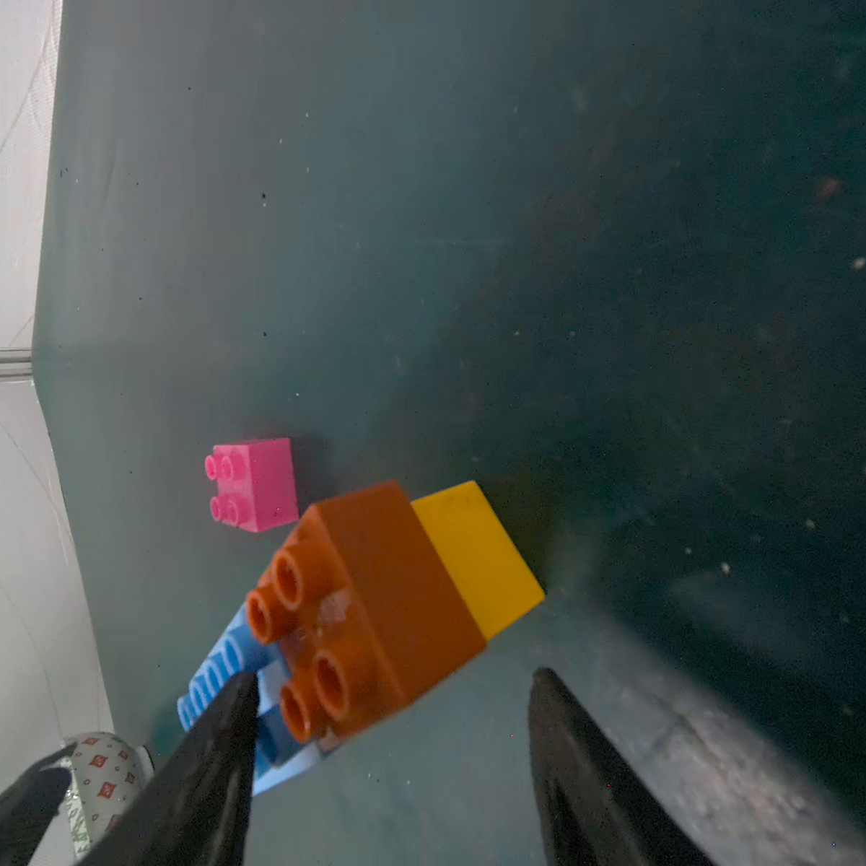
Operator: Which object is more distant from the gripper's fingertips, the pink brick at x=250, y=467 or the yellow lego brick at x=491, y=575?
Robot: pink brick
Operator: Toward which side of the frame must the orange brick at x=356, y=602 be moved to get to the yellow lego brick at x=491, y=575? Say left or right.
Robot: right
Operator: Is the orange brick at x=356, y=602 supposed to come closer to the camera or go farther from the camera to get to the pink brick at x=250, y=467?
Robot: farther
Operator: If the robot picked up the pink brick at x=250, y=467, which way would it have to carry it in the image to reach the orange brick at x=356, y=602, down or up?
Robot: down
